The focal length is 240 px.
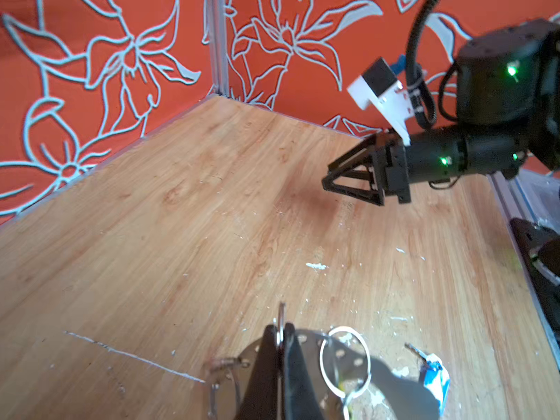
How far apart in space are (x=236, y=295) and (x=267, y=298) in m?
0.039

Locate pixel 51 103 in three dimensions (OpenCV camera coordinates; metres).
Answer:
(-0.353, -0.154, 0.356)

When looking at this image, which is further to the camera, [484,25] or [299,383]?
[484,25]

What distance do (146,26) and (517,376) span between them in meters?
0.758

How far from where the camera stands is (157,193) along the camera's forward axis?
15.66 inches

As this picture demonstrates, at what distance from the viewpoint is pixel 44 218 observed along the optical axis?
34.2 cm

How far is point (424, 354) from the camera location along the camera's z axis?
10.75 inches

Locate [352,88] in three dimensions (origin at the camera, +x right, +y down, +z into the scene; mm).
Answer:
(81, -128, 261)

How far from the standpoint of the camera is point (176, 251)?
33.0 cm

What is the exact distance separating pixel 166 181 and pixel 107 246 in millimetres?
138

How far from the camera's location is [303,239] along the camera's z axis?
1.199 ft

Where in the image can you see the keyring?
(349, 354)

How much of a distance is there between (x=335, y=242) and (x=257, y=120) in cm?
37.7

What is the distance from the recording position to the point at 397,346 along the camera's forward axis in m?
0.278

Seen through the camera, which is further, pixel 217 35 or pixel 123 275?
pixel 217 35

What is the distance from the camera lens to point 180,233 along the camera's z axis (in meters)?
0.349

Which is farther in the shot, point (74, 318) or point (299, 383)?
point (74, 318)

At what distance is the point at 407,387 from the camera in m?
0.252
